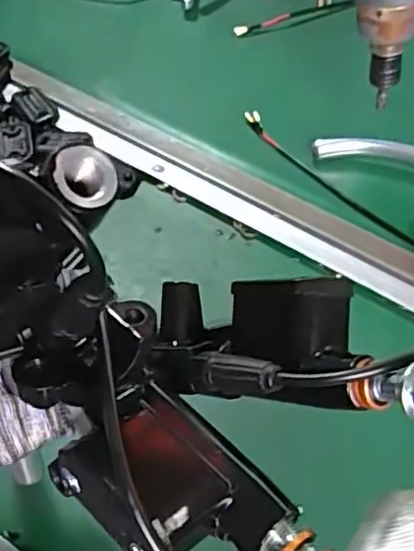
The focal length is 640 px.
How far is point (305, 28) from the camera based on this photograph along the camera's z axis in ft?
1.891

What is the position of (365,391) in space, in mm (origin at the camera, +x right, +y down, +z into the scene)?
(47, 35, 187)

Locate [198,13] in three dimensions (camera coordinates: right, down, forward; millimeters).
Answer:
(-7, -225, 595)

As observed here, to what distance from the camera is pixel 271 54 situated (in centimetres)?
56.7

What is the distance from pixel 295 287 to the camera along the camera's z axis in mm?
205

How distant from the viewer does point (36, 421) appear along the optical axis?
0.240 m

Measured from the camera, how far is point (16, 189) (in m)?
0.156

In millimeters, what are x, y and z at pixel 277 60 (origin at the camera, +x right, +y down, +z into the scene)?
(59, -176, 562)

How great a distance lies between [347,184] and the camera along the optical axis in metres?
0.481

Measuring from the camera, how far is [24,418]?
0.782 feet

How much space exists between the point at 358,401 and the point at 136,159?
33.4 cm

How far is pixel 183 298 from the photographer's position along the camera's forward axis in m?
0.228

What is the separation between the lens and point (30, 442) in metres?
0.240
